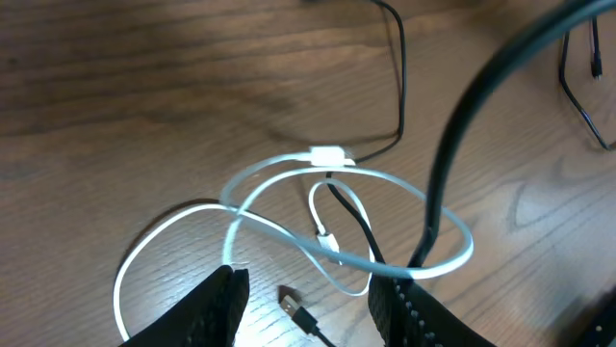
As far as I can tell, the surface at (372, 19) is 266 millimetres from the camera.
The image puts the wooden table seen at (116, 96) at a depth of 189 millimetres.
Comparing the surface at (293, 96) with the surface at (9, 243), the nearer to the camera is the surface at (9, 243).
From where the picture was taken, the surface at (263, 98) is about 225 millimetres away.
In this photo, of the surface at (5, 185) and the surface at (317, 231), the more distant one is the surface at (317, 231).
